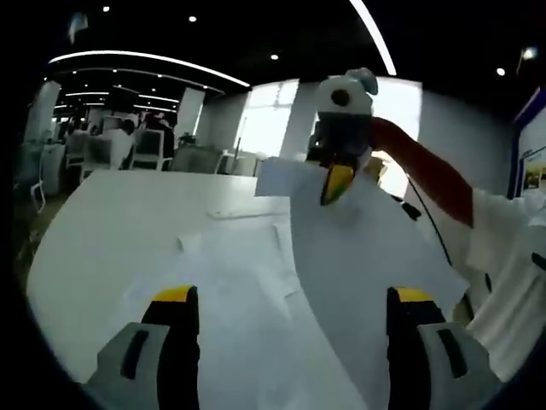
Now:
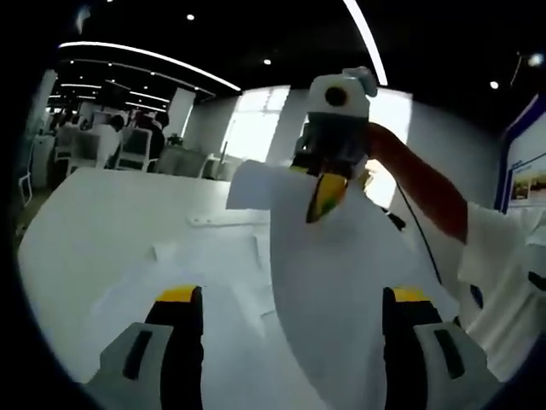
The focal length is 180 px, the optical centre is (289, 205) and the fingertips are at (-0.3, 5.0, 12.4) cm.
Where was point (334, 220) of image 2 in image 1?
[344, 205]
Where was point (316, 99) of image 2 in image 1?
[324, 100]
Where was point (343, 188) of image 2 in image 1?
[351, 177]
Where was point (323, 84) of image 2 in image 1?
[329, 86]
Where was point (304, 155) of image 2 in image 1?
[317, 150]
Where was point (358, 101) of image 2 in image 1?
[361, 100]
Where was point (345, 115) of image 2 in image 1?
[350, 114]
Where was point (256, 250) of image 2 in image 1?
[277, 238]
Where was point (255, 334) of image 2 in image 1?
[279, 314]
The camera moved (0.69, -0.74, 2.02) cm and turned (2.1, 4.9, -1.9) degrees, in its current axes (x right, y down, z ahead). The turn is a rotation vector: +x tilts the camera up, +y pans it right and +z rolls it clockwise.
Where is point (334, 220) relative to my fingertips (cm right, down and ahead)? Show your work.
Same point in image 1: (344, 205)
Lens distortion: small
Corrected for the turn = (344, 205) rotated by (-2.1, -4.9, 1.9) degrees = (327, 213)
Parallax in x = 327 - 334 = -7 px, too small to triangulate
Estimated depth: about 16.3 cm
Right of the camera = (x - centre x) * depth / focal length = (334 - 289) * 16.3 / 180 = 4.1 cm
Down from the camera = (y - centre y) * depth / focal length = (220 - 205) * 16.3 / 180 = 1.4 cm
Offset = (right, down, depth) - fingertips = (4.1, 1.4, 16.3) - (-0.3, 5.0, 12.4) = (4.4, -3.6, 3.9) cm
If I closed now, would that point be between the fingertips? no
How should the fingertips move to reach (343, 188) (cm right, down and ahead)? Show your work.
Same point in image 1: (351, 177)
Lens distortion: small
Corrected for the turn = (351, 177) rotated by (-2.1, -4.9, 1.9) degrees = (335, 186)
Parallax in x = 335 - 343 = -8 px, too small to triangulate
Estimated depth: about 16.2 cm
Right of the camera: about 5.0 cm
Down from the camera: about -1.6 cm
Offset = (right, down, depth) - fingertips = (5.0, -1.6, 16.2) - (-0.3, 5.0, 12.4) = (5.3, -6.6, 3.8) cm
If I closed now, would that point be between the fingertips? no
